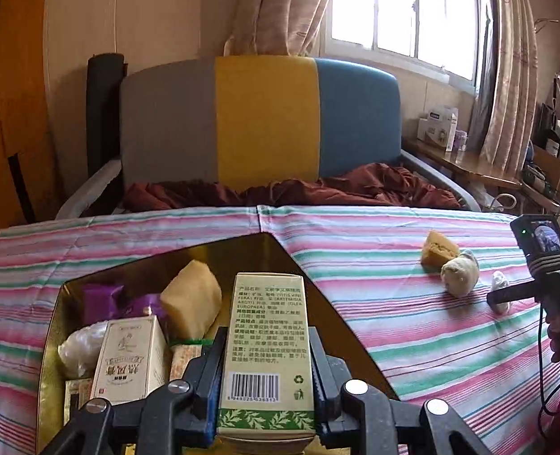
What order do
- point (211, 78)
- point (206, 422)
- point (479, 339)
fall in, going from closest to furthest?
point (206, 422)
point (479, 339)
point (211, 78)

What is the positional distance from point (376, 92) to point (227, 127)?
61.2cm

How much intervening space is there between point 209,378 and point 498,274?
0.448 metres

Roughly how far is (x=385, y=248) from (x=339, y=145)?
0.680m

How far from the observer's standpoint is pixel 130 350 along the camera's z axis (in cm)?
18.3

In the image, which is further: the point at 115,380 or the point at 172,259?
the point at 172,259

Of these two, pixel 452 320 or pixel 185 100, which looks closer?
pixel 452 320

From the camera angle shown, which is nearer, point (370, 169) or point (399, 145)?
point (370, 169)

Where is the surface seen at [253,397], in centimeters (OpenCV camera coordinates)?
(-0.8, 5.1, 7.2)

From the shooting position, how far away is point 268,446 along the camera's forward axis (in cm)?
6.5

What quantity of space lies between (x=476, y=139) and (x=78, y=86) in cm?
225.2

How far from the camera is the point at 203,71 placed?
34.06 inches

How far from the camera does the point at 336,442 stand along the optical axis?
2.25 inches

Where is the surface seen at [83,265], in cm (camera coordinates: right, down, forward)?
(-30.9, 5.1, 35.2)

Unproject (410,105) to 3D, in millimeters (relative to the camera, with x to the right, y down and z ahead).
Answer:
(719, -691, 1302)

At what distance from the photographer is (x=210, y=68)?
2.843ft

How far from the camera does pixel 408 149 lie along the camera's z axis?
127.3 cm

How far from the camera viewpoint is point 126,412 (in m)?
0.057

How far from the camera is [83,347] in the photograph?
0.195m

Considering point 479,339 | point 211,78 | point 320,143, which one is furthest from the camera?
point 320,143

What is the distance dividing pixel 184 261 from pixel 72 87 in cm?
127.8

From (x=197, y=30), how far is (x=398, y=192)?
1055mm

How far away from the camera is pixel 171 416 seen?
0.055 m
